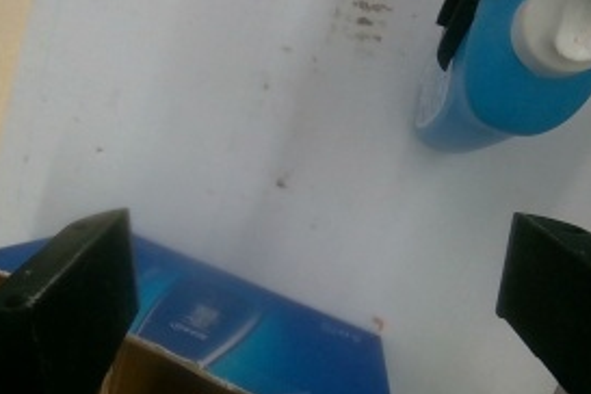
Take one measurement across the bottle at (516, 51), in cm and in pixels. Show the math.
Actual size ≈ 5.0 cm
Opposite edges: (472, 24), (588, 96)
Size in the image = √((588 − 472)² + (96 − 24)²) = 137 px
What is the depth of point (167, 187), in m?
0.388
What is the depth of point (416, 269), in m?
0.366
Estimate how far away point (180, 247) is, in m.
0.393
